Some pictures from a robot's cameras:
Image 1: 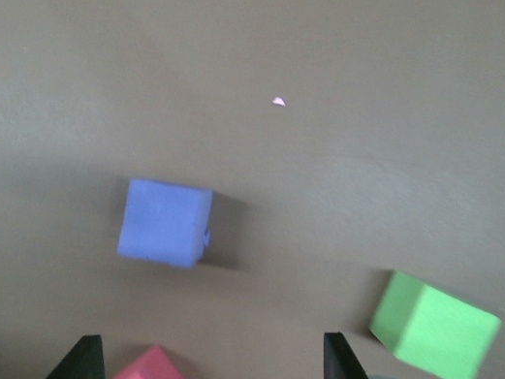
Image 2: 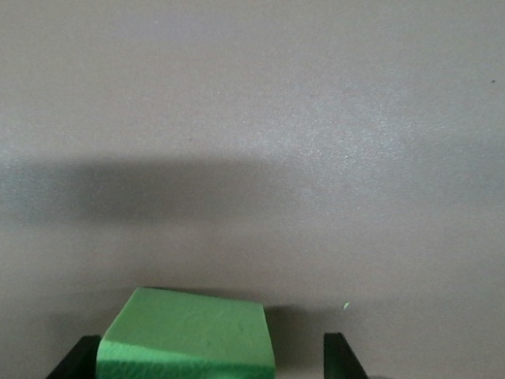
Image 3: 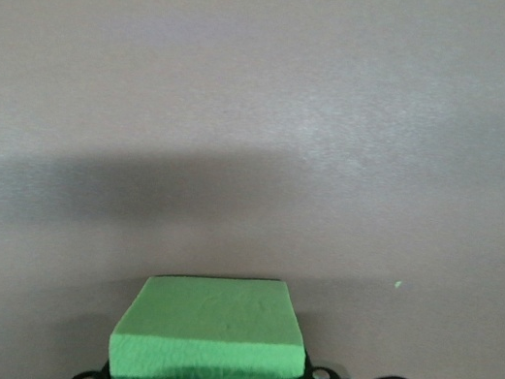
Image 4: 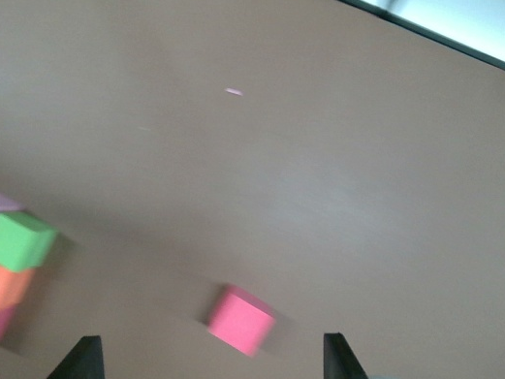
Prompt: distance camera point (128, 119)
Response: The camera is 54.1 centimeters from point (128, 119).

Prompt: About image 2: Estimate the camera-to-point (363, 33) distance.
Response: About 17.2 centimeters.

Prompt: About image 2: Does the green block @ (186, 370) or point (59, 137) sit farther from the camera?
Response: I think point (59, 137).

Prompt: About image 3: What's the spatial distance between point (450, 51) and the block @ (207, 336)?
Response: Around 14.9 centimeters, point to point.

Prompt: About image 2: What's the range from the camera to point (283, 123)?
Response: Somewhere near 17.3 centimeters.

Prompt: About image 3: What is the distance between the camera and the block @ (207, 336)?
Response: It's about 11.2 centimeters away.

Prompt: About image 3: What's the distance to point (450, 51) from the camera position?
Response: 16.1 centimeters, roughly.

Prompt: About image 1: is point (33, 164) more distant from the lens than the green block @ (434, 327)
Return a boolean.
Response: true

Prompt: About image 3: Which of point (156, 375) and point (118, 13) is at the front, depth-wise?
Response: Point (156, 375) is nearer.

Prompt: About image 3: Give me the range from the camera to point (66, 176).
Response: Its depth is about 16.1 centimeters.

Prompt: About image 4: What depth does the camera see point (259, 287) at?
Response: 54.2 centimeters, roughly.

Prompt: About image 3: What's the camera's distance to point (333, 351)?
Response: Somewhere near 17.0 centimeters.

